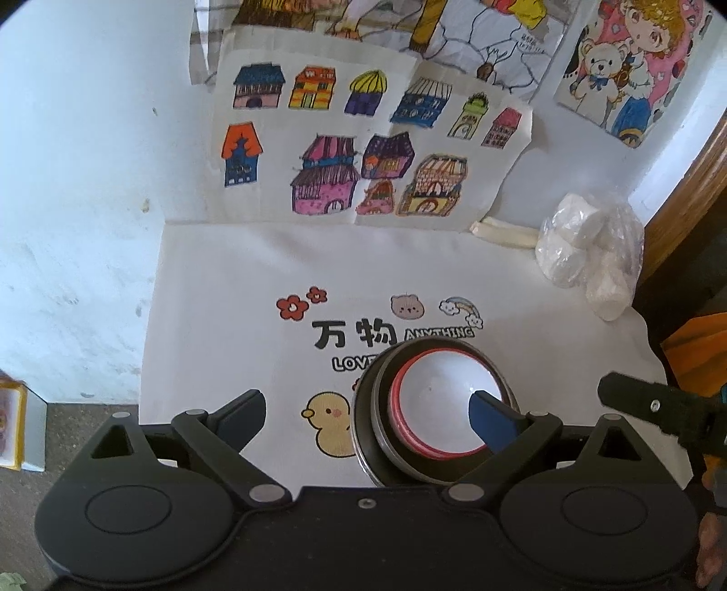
**Give me the range from the camera to the smooth white bowl at <445, 400>.**
Around 25.0 cm.

**Determine whether the spot at <83, 416> is positioned farther from the camera than the spot at <410, 47>. (Y/N)**
Y

**Do you think the spot at <377, 443> or the table at <218, 291> is closer to the camera?**
The spot at <377, 443>, it seems.

